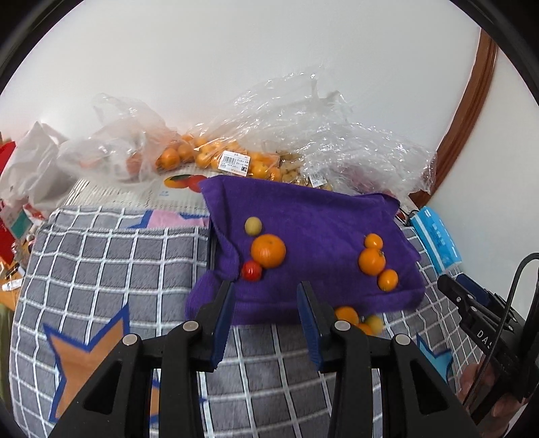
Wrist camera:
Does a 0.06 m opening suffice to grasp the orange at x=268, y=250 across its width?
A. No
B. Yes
B.
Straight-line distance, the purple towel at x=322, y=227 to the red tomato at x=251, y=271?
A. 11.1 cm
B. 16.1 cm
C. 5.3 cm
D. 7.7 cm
B.
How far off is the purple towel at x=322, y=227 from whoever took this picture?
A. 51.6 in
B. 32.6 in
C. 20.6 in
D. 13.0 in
D.
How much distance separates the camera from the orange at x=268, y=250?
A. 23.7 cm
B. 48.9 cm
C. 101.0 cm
A.
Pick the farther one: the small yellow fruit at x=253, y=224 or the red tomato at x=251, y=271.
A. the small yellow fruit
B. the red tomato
A.
